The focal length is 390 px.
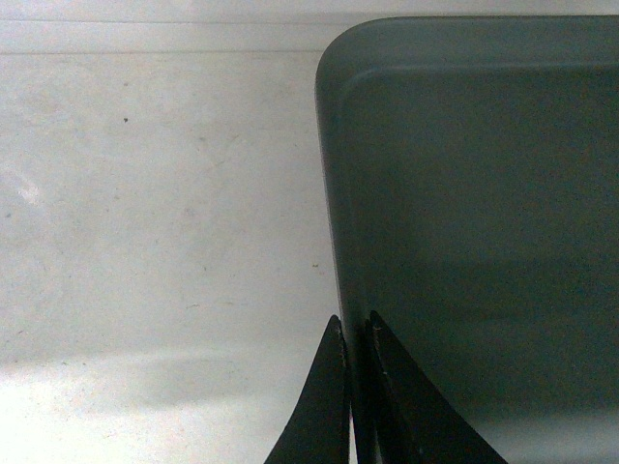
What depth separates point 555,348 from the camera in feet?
0.346

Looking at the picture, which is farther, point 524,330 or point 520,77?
point 520,77

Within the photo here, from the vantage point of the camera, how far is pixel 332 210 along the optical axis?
0.121 meters

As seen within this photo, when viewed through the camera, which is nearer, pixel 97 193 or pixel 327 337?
pixel 327 337

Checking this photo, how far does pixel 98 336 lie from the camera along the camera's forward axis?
16.2 centimetres

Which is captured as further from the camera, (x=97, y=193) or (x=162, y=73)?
(x=162, y=73)

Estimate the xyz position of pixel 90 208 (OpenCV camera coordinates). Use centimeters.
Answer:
(-11.2, -1.5, 19.3)

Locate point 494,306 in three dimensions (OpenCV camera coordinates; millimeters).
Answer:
(51, 20, 110)

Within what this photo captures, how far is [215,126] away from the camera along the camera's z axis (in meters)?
0.225

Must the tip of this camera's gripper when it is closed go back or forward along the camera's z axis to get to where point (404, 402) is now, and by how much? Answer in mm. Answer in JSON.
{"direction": "back", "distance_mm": 32}

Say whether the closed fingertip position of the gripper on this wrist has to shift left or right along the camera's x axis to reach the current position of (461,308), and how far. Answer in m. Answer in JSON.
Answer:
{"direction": "right", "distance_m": 0.032}

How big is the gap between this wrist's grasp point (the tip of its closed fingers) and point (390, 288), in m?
0.018

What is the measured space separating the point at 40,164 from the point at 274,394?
0.564ft

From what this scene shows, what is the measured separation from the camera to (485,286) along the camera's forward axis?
0.369ft

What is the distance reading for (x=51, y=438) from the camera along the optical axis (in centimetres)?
14.2

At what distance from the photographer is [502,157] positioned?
137mm

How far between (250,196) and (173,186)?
42 mm

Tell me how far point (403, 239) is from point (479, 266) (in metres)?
0.024

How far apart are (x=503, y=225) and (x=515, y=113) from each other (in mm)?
52

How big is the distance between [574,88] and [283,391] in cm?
16.6

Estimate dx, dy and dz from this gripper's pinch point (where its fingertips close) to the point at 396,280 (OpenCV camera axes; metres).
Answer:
(0.014, -0.010, 0.012)

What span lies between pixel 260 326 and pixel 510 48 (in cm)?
14.7

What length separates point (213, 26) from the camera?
23.3 cm

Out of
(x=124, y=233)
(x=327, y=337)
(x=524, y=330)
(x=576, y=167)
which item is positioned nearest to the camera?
(x=327, y=337)

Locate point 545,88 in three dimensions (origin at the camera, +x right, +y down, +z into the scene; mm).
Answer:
(90, -59, 151)

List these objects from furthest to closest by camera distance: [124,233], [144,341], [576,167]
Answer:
[124,233] → [144,341] → [576,167]

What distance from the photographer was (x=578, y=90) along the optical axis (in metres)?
0.149
